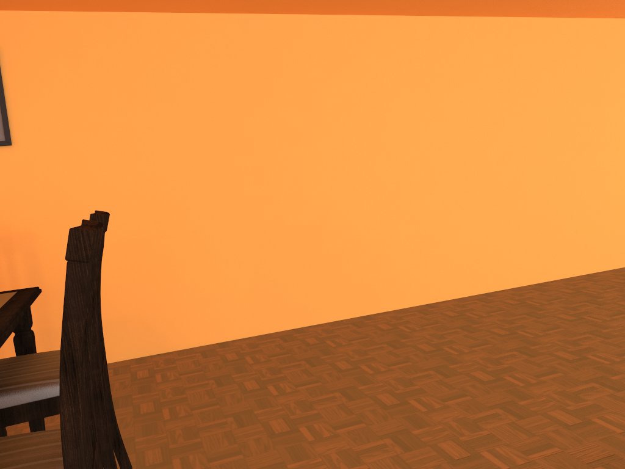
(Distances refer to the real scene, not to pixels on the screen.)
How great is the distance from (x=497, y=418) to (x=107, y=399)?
1.24 m

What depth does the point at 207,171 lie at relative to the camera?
9.26 feet

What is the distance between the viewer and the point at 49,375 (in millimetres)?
1332

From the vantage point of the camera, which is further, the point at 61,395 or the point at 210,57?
the point at 210,57

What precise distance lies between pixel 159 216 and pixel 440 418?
5.54ft

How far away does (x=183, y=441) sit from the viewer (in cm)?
182

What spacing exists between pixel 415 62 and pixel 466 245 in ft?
3.80

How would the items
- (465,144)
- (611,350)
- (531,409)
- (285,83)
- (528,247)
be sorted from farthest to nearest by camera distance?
1. (528,247)
2. (465,144)
3. (285,83)
4. (611,350)
5. (531,409)

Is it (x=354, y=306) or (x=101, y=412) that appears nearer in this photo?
(x=101, y=412)

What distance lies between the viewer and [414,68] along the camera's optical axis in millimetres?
3184

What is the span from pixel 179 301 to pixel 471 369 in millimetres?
1491

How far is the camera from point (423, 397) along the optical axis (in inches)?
78.2

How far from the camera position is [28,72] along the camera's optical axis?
2517 millimetres

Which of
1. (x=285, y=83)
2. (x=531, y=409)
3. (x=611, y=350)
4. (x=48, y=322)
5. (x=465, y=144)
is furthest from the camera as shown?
(x=465, y=144)

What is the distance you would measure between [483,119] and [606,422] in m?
2.13

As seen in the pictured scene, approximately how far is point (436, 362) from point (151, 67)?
196cm

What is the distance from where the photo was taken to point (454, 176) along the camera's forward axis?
333 centimetres

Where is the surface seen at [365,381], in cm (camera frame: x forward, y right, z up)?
(219, 22, -60)

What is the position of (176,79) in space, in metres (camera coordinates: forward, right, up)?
(2.74, -0.69, 0.78)

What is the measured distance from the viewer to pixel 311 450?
1.68 m

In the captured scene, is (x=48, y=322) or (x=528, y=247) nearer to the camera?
(x=48, y=322)

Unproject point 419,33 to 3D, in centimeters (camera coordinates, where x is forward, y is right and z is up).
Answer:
(318, 63, 118)

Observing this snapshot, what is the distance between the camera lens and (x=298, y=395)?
6.93 feet
